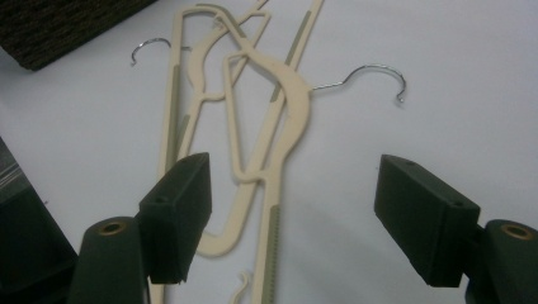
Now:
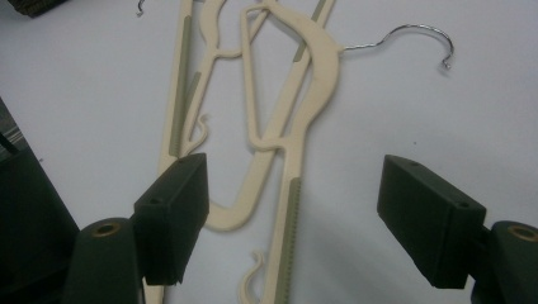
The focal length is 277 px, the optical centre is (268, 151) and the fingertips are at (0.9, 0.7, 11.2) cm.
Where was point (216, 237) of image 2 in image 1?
[207, 262]
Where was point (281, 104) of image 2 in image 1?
[260, 140]
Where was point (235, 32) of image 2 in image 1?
[219, 77]
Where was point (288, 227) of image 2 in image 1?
[270, 249]
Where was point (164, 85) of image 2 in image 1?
[157, 128]
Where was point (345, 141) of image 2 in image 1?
[318, 170]
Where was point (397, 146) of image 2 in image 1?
[364, 171]
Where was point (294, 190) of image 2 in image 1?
[274, 217]
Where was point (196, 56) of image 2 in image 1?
[184, 101]
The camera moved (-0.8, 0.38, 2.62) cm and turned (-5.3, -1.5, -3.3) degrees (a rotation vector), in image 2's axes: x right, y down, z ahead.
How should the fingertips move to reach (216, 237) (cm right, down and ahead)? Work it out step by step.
Match in image 1: (207, 262)
Lens distortion: small
With the camera's turn undone = (207, 262) rotated by (5.3, 1.5, 3.3) degrees = (211, 229)
Shift in y = 229 - 237 = -8 px, too small to triangulate
Depth by eye ≈ 15.3 cm
Right of the camera = (x - centre x) · depth / focal length = (216 - 268) · 15.3 / 277 = -2.9 cm
Down from the camera = (y - centre y) · depth / focal length = (237 - 151) · 15.3 / 277 = 4.8 cm
From the fingertips = (right, down, depth) - fingertips = (-2.9, 4.8, 15.3) - (0.9, 0.7, 11.2) = (-3.8, 4.1, 4.1) cm
Is that point where the fingertips would close? no
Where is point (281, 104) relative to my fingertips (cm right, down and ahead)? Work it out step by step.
Match in image 1: (260, 140)
Lens distortion: small
With the camera's turn undone = (260, 140) rotated by (5.3, 1.5, 3.3) degrees = (269, 114)
Shift in x = 269 - 281 = -12 px
Pixels from centre = 269 - 268 = 1 px
Depth = (focal length · move right - pixels from centre · move ahead) / shift = (277 · (-0.8) - 1 · 2.62) / (-12) = (-221.6 - 2.62) / (-12) = -224.22 / (-12) = 18.7 cm
Right of the camera = (x - centre x) · depth / focal length = (281 - 268) · 18.7 / 277 = 0.9 cm
Down from the camera = (y - centre y) · depth / focal length = (104 - 151) · 18.7 / 277 = -3.2 cm
From the fingertips = (right, down, depth) - fingertips = (0.9, -3.2, 18.7) - (0.9, 0.7, 11.2) = (0.0, -3.9, 7.5) cm
Is that point where the fingertips would close? no
